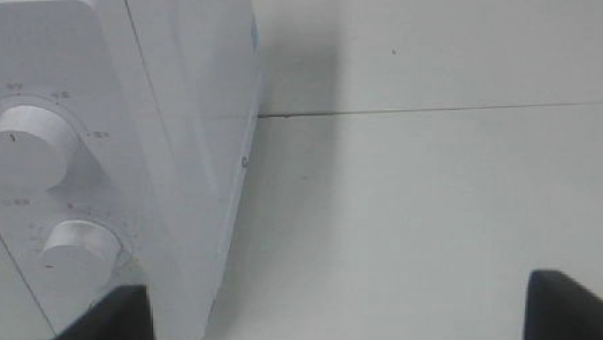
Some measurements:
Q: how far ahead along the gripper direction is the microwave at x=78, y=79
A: 163 mm
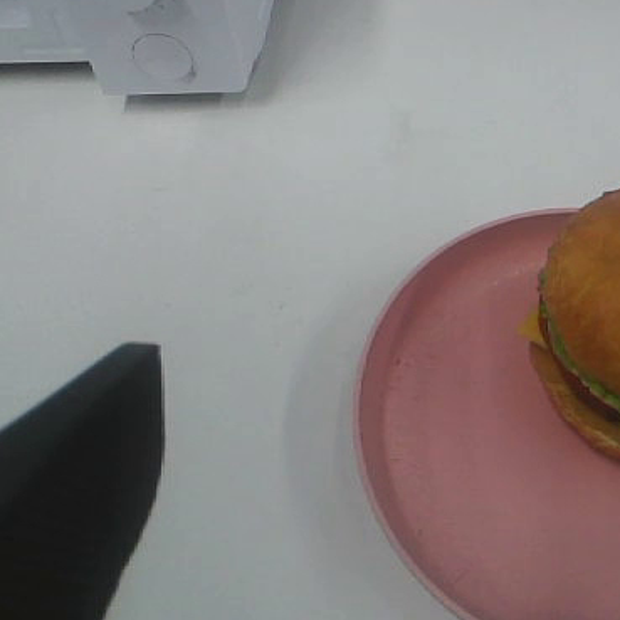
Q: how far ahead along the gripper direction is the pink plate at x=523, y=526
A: 163 mm
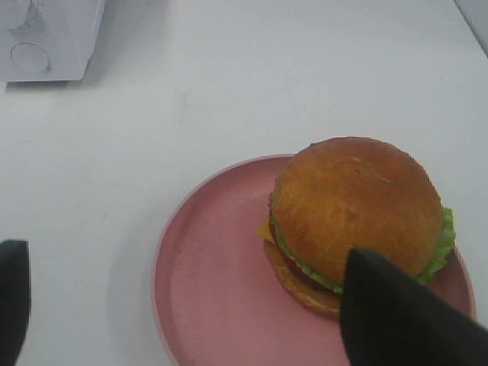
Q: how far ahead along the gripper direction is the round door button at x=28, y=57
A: 402 mm
